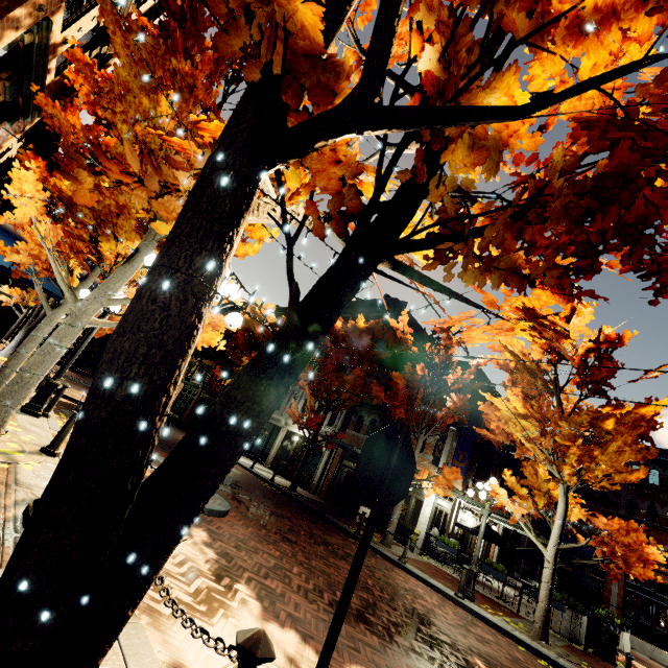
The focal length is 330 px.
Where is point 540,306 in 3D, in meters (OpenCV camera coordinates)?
(2.10, -0.28, 3.39)

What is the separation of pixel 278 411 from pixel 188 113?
2379 cm

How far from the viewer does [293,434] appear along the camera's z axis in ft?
78.9

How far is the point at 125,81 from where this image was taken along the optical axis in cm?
582

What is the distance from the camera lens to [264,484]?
15672 millimetres

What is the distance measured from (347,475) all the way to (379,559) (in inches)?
372

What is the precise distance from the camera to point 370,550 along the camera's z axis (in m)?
11.6

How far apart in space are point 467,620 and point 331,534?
14.6 ft

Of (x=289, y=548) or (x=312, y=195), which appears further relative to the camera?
(x=289, y=548)

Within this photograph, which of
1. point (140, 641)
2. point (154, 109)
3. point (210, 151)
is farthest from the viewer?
point (154, 109)

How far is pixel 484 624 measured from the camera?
8.71 meters

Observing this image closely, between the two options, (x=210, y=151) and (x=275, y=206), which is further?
(x=275, y=206)

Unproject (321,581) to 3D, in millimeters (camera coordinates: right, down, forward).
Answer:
(-222, 4578, 6168)

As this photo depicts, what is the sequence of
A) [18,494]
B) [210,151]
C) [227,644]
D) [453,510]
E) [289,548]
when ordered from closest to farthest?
[210,151] < [227,644] < [18,494] < [289,548] < [453,510]

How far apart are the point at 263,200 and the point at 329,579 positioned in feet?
24.2

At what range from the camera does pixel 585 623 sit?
11.2 m

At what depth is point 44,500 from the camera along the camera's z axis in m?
0.92

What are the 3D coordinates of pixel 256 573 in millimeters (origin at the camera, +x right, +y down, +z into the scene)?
(-1201, 3701, 5160)

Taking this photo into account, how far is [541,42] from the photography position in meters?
1.33

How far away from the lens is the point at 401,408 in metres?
15.0

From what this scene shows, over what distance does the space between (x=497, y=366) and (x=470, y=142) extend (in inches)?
442

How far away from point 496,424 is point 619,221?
38.4 ft

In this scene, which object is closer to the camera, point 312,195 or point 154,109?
point 312,195
